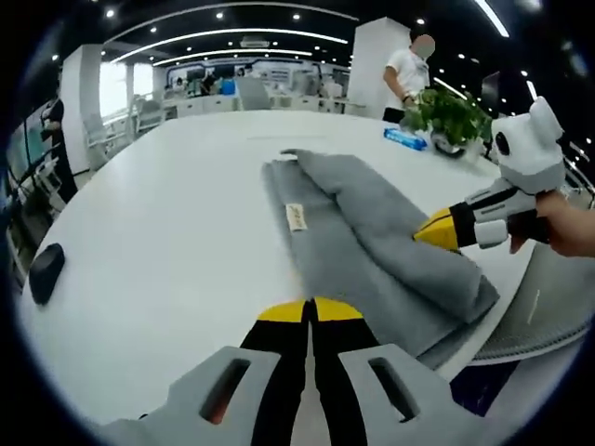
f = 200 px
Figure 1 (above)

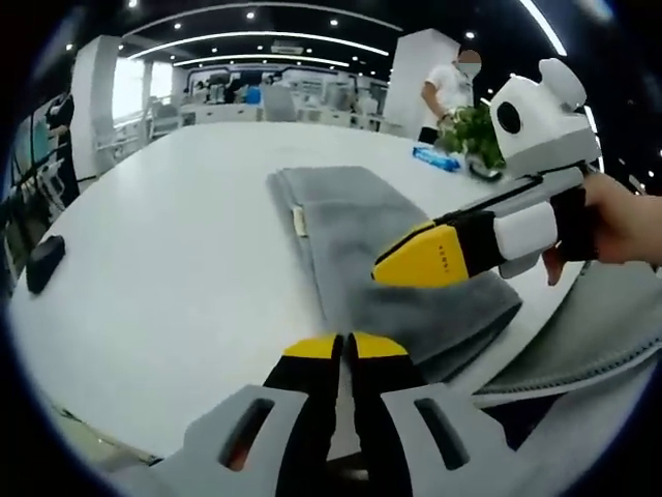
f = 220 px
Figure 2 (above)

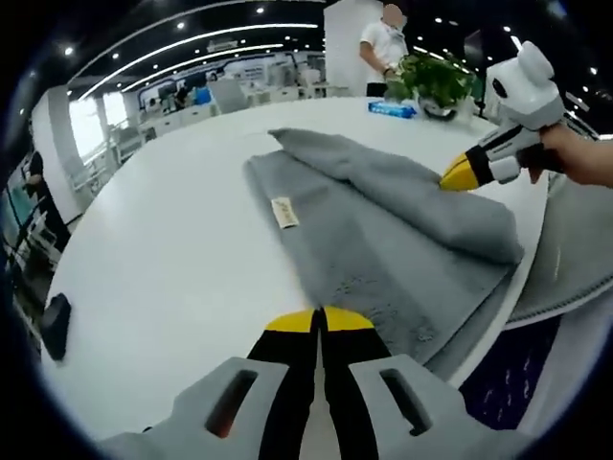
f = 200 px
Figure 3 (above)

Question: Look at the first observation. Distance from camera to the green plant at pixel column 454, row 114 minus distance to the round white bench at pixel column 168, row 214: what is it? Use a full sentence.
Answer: The distance from the camera to the green plant at pixel column 454, row 114 minus the distance to the round white bench at pixel column 168, row 214 comes out to 32.2 centimeters.

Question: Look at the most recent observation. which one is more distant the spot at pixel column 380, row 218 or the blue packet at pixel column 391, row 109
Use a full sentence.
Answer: As for the spot at pixel column 380, row 218 and the blue packet at pixel column 391, row 109, the farther away is the blue packet at pixel column 391, row 109.

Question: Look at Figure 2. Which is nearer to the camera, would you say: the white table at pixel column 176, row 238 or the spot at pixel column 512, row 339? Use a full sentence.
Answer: For the white table at pixel column 176, row 238 versus the spot at pixel column 512, row 339, closer to the camera is the spot at pixel column 512, row 339.

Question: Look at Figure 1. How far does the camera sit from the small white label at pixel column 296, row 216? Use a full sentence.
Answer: From the lens, the small white label at pixel column 296, row 216 is about 20.4 centimeters away.

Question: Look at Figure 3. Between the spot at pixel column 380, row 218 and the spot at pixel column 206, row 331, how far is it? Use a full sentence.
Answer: The straight-line distance between the spot at pixel column 206, row 331 and the spot at pixel column 380, row 218 is 17.1 centimeters.

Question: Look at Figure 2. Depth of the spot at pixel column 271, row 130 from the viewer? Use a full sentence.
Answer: Seen from the camera, the spot at pixel column 271, row 130 lies at a depth of 69.1 centimeters.

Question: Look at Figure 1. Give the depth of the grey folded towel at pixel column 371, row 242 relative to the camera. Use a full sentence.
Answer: The distance from the camera to the grey folded towel at pixel column 371, row 242 is 17.9 centimeters.

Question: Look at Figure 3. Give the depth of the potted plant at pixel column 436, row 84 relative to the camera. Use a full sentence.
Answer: From the look of it, the potted plant at pixel column 436, row 84 is 51.0 centimeters from the camera.

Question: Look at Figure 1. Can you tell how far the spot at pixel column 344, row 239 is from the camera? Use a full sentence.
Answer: The range from the camera to the spot at pixel column 344, row 239 is 18.4 centimeters.

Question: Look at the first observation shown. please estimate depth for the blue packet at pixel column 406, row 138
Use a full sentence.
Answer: The blue packet at pixel column 406, row 138 is at a depth of 62.3 centimeters.

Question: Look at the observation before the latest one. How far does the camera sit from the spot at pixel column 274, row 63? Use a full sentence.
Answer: The spot at pixel column 274, row 63 is at a depth of 396.3 centimeters.

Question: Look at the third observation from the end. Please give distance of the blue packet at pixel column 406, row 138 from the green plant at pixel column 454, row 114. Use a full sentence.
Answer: The blue packet at pixel column 406, row 138 and the green plant at pixel column 454, row 114 are 24.7 centimeters apart.

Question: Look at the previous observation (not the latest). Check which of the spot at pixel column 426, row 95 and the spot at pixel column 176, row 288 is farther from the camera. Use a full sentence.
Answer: Between the spot at pixel column 426, row 95 and the spot at pixel column 176, row 288, the one lying at greater depth is the spot at pixel column 426, row 95.

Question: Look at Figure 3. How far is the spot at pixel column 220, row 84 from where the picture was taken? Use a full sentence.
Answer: The estimated depth of the spot at pixel column 220, row 84 from the camera is 128.1 centimeters.

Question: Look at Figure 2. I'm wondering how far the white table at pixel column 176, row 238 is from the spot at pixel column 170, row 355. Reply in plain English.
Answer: Straight-line distance, the spot at pixel column 170, row 355 to the white table at pixel column 176, row 238: 12.8 centimeters.

